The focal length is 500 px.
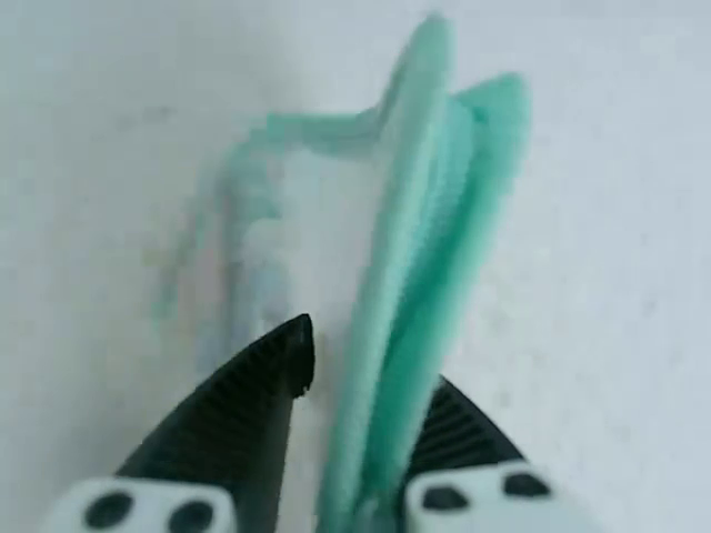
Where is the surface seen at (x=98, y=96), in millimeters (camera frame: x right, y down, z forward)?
(-121, -78, 228)

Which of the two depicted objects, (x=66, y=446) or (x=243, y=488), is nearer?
(x=243, y=488)

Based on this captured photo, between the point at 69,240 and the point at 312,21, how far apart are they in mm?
152

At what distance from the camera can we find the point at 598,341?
240 mm

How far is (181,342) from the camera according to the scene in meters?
0.24

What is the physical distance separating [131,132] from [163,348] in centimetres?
10.2

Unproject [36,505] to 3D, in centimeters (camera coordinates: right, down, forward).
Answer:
(-17.5, 12.7, 26.4)

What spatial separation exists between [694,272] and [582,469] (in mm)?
110

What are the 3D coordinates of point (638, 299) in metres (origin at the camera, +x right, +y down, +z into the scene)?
(0.128, 0.015, 0.236)

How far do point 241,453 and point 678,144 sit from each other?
0.23 m

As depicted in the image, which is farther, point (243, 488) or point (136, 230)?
point (136, 230)

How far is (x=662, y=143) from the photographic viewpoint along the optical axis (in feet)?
0.74

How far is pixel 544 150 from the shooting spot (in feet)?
0.74

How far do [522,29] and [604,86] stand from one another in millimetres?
44

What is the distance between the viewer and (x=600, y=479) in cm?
25.3

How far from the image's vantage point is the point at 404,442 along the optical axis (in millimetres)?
90

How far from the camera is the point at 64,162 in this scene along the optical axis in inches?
9.17

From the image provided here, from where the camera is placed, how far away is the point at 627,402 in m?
0.24

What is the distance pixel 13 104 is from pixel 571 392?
11.63 inches

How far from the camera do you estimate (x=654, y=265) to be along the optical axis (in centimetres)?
23.3
